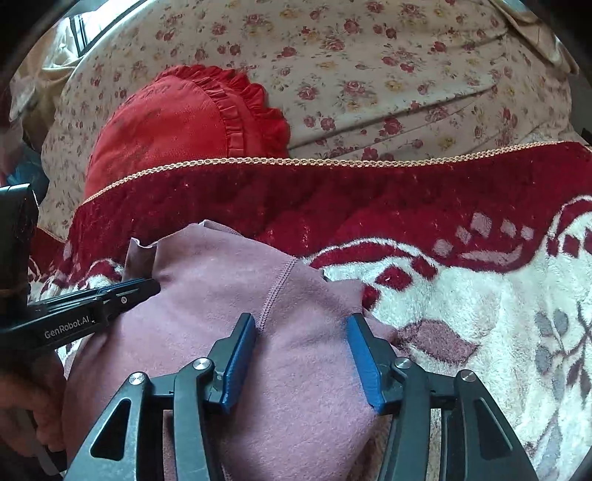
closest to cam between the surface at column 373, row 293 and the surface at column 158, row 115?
The surface at column 373, row 293.

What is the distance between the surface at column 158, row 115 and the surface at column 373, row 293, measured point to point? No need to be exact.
0.30 m.

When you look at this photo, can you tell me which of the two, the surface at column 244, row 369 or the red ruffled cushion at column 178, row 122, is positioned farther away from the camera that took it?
The red ruffled cushion at column 178, row 122.

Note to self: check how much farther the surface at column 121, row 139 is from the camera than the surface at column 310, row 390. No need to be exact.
0.13 m.

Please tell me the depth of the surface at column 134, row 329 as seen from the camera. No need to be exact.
0.12 m.

